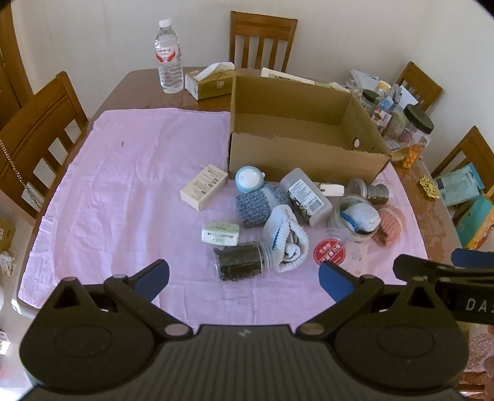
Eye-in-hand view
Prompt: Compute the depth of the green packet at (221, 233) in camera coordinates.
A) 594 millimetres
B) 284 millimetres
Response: B

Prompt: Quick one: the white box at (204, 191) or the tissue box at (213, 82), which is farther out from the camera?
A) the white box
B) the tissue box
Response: B

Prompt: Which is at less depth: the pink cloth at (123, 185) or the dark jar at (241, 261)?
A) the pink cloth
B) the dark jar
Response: B

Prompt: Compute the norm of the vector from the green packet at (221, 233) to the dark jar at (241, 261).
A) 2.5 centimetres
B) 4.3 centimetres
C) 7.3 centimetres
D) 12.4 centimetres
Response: B

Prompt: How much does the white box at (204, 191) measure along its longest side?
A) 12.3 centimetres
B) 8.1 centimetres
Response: B

